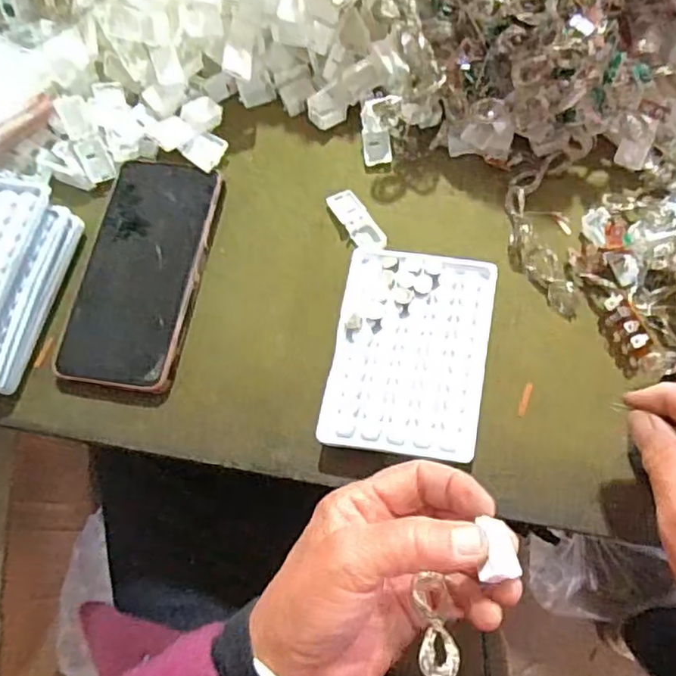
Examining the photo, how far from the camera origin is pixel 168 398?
412mm

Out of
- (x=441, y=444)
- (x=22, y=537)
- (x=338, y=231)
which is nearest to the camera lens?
(x=441, y=444)

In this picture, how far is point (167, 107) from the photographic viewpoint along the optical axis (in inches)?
18.26

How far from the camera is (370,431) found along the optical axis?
365 mm

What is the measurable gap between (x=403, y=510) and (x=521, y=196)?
23.0 cm

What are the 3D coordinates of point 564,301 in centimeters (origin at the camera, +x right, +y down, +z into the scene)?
(14.9, -2.4, 38.5)

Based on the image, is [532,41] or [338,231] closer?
[532,41]

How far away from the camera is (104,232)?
452mm

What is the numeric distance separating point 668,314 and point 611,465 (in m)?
0.106

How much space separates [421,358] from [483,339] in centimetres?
4.1

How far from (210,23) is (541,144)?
241 mm

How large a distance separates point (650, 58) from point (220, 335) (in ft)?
1.091

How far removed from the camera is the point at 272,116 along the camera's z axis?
1.584ft

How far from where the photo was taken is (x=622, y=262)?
38.6cm

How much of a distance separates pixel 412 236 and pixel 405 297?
0.058m

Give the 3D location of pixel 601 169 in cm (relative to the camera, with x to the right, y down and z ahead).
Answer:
(18.8, -11.9, 41.9)

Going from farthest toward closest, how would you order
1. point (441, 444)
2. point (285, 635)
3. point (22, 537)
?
point (22, 537) > point (441, 444) > point (285, 635)

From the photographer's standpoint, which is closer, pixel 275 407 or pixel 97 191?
pixel 275 407

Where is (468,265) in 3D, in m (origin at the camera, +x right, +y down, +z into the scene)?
(0.086, -0.047, 0.391)

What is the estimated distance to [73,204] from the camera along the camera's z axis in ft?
1.580

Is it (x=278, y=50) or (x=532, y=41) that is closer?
(x=532, y=41)

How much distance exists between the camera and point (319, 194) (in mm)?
453

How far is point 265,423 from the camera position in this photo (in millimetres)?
396
